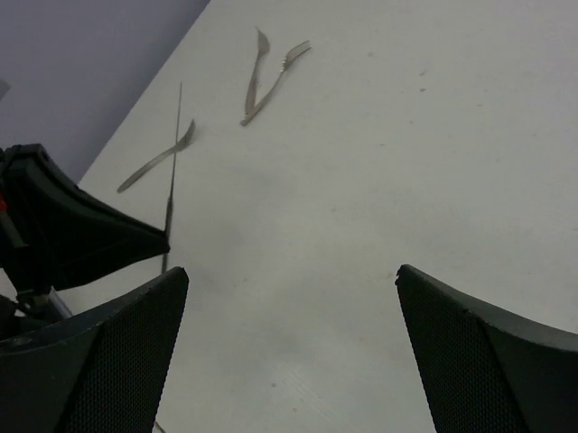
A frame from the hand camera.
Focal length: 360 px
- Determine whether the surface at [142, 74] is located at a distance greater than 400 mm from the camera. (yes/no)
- yes
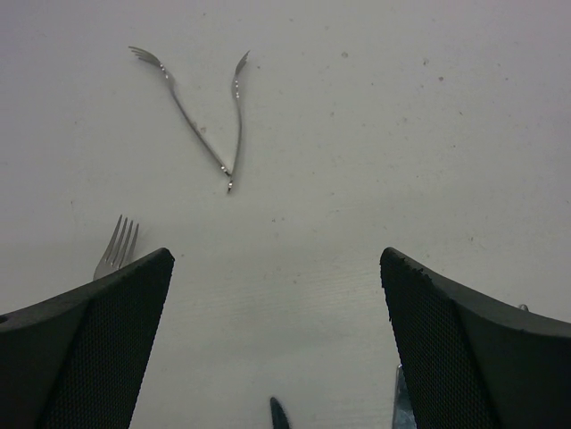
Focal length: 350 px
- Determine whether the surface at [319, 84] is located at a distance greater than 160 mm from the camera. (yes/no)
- yes
